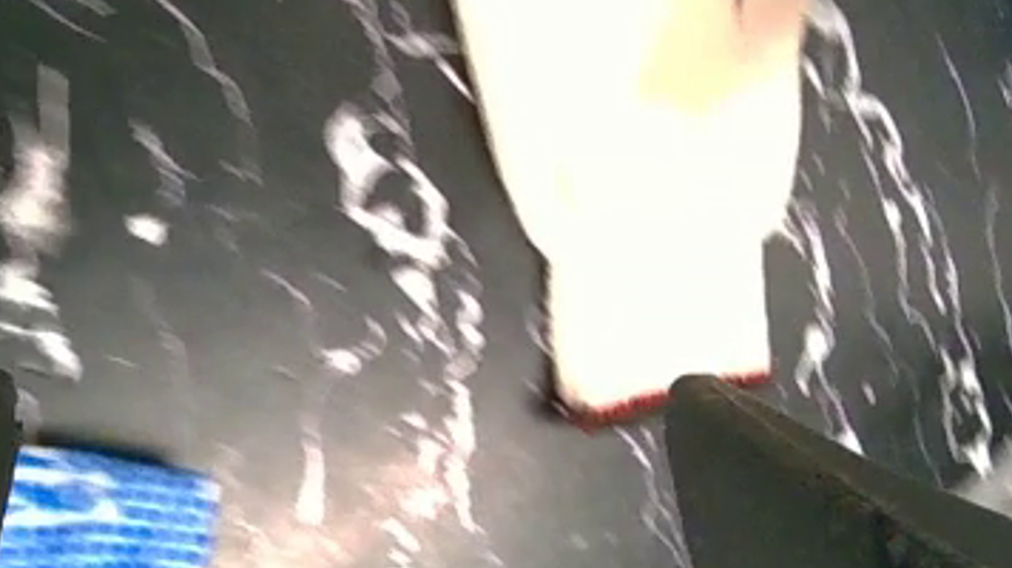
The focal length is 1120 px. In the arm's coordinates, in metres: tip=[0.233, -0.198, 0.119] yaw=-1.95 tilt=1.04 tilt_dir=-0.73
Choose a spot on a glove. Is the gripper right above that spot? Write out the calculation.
Glove: pixel (635, 55)
Spot straight below the gripper: (98, 373)
Offset right in the picture ≈ 0.145 m
Offset up in the picture ≈ 0.086 m
Picture right, in the arm's axes = (cos(yaw), sin(yaw)) = (cos(-1.95), sin(-1.95)) = (-0.370, -0.929)
Picture up, in the arm's axes = (-sin(yaw), cos(yaw)) = (0.929, -0.370)
Move = offset right × picture right + offset up × picture up = 0.145 × (-0.370, -0.929) + 0.086 × (0.929, -0.370) = (0.026, -0.167) m
Goal = tip + move = (0.233, -0.198) + (0.026, -0.167) = (0.259, -0.365) m
Length of the move = √(0.026² + (-0.167)²) = 0.169 m
Lined up (within 0.02 m)? 0.169 ≥ 0.02, so no
